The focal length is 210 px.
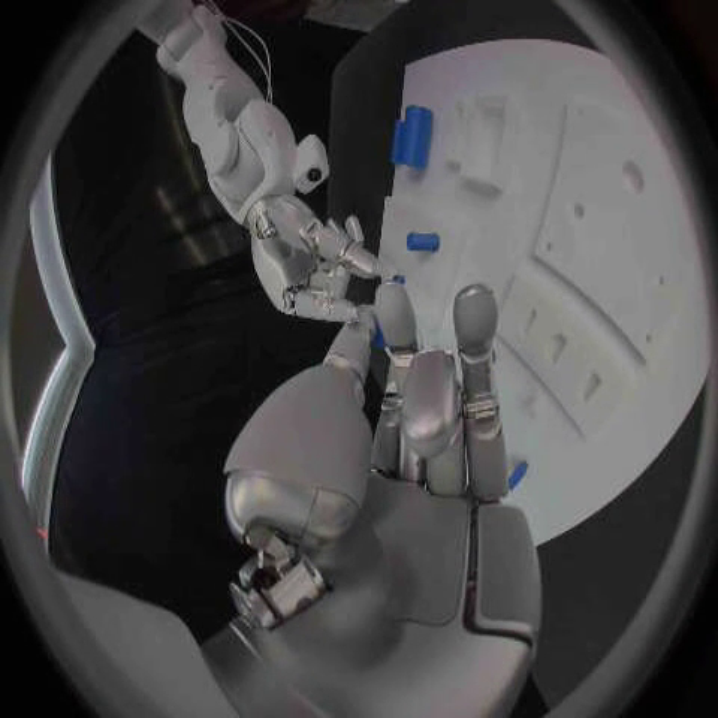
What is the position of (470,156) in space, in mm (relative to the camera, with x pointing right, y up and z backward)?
(91, 138, -125)

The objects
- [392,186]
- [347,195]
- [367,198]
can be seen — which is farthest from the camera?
[347,195]

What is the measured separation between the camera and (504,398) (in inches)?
6.80

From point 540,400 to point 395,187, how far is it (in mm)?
275

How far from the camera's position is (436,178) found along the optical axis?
187mm

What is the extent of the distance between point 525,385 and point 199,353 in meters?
1.282

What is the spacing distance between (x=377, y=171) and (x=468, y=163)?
208 millimetres

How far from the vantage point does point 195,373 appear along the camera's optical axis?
830 mm

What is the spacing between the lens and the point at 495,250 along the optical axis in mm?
150

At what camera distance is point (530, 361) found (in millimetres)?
135

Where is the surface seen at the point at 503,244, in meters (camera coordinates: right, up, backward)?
(0.121, 0.080, -0.141)

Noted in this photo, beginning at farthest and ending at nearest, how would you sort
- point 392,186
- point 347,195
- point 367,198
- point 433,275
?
point 347,195, point 367,198, point 392,186, point 433,275

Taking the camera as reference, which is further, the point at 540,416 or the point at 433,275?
the point at 433,275

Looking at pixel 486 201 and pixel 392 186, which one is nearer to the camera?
pixel 486 201

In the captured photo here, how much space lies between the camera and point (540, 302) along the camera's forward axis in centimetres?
11.7

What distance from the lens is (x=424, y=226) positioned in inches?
8.28

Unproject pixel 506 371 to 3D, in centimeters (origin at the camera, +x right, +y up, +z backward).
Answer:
(13.6, -0.9, -16.6)

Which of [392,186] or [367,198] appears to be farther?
[367,198]

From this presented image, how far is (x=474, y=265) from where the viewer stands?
6.89 inches

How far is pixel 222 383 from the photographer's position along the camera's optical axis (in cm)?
82.3

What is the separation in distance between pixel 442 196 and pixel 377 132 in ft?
0.604

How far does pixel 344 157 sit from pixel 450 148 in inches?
12.86

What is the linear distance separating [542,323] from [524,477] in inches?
5.10
